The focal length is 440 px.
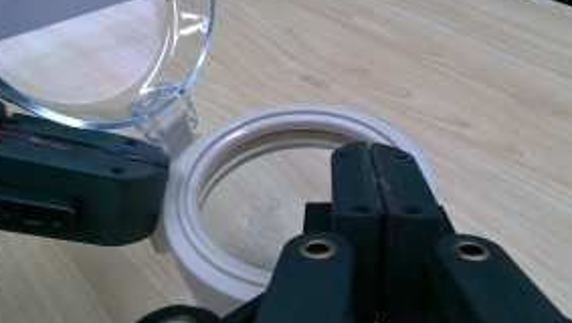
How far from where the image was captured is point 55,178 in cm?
10.8

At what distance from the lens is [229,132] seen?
149mm

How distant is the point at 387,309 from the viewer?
0.080m

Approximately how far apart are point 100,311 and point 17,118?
0.388 ft

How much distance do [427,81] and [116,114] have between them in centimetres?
24.8

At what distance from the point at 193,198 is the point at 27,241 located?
0.155m

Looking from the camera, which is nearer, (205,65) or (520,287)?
(520,287)

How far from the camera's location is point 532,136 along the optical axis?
0.893ft

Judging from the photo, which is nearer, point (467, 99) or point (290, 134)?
point (290, 134)

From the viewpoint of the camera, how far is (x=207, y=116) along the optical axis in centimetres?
30.8

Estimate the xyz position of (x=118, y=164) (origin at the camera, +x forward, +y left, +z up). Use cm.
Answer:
(11.4, 4.1, -0.1)

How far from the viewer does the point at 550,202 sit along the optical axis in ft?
0.761

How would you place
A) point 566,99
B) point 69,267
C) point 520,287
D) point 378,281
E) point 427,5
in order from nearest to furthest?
point 520,287 → point 378,281 → point 69,267 → point 566,99 → point 427,5

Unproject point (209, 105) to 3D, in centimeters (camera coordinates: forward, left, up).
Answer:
(31.6, 5.3, 3.9)

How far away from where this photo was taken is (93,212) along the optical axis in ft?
0.371

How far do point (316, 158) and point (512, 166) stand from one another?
4.72 inches

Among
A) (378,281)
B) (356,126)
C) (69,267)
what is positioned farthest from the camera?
(69,267)

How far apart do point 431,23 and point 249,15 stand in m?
0.168

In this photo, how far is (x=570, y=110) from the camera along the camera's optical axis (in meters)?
0.290

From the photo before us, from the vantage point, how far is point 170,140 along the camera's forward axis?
0.471ft

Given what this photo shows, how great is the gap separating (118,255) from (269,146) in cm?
11.7

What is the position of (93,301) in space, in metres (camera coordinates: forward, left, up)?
(0.210, 0.087, -0.064)

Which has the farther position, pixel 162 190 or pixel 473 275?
pixel 162 190
